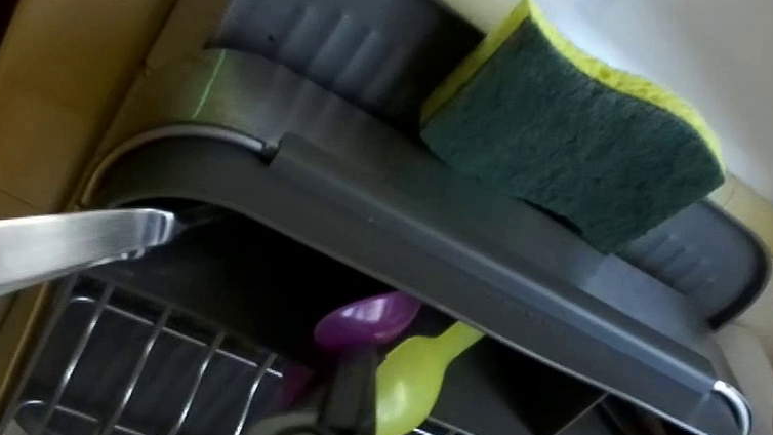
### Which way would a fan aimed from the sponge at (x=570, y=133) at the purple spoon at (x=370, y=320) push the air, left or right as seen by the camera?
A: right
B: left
B

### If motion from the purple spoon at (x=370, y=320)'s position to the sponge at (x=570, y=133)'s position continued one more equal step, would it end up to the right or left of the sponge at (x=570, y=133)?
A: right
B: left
A

